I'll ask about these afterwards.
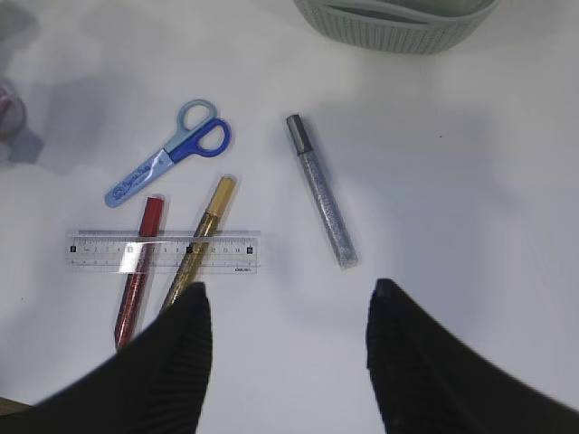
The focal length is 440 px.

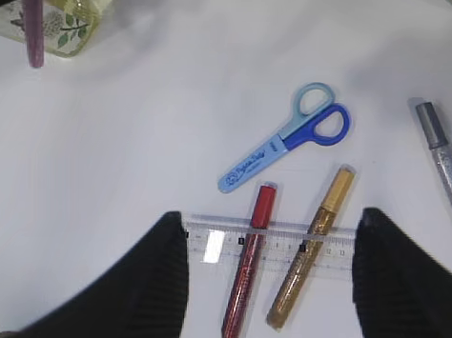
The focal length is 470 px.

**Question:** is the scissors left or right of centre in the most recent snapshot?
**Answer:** Right.

